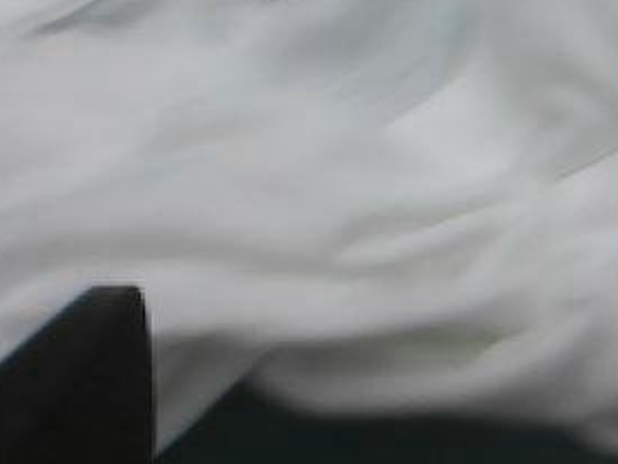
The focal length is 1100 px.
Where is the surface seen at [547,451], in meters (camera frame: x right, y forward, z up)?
(0.056, 0.265, -0.051)

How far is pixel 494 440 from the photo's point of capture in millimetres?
266

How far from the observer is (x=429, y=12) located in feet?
0.820

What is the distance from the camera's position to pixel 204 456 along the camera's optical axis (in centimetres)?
27.2

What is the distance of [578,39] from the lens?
0.765ft

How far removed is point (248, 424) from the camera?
10.66 inches

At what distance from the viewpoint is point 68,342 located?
10.5cm

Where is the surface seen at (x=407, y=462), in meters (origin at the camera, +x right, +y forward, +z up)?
(0.023, 0.268, -0.053)

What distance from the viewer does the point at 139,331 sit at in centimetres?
11.8

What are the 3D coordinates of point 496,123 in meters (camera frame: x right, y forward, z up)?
(0.041, 0.239, 0.023)

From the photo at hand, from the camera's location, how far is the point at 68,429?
101 mm

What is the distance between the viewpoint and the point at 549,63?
0.770ft
